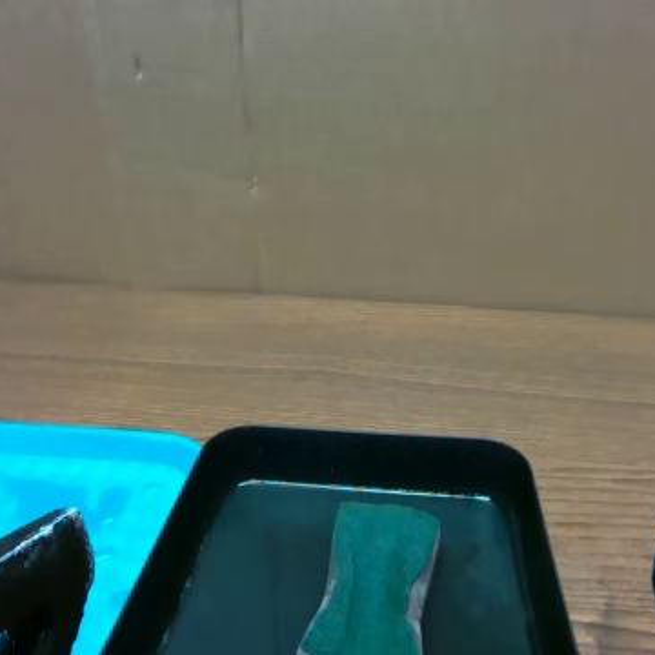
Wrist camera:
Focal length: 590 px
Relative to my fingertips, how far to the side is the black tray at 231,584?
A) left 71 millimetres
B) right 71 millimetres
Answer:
A
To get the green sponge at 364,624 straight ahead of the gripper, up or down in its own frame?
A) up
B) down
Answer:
B
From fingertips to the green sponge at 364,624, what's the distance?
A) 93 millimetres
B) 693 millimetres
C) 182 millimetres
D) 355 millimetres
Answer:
C
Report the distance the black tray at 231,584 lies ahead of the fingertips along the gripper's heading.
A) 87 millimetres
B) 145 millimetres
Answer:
B
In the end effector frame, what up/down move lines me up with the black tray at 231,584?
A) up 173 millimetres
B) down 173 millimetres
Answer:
B
